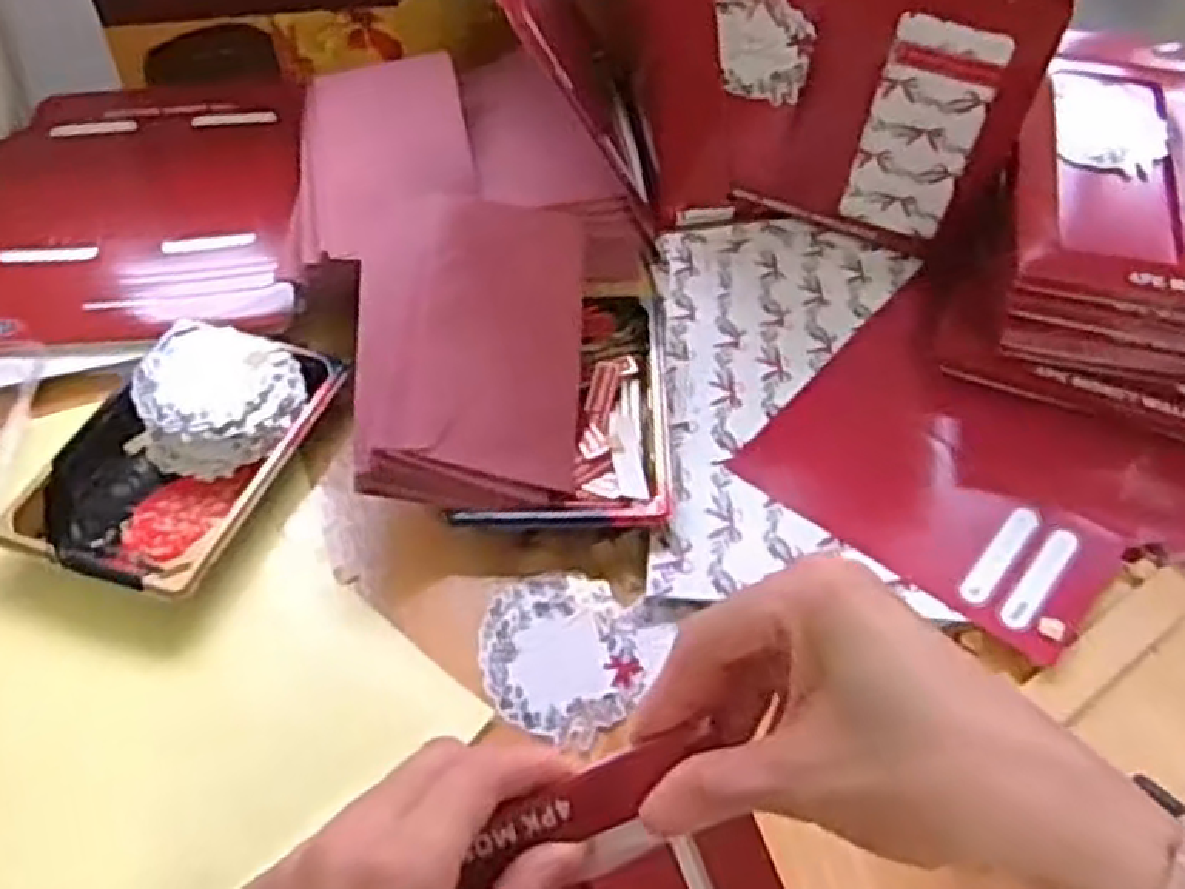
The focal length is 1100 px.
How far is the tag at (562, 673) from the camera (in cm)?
49.5
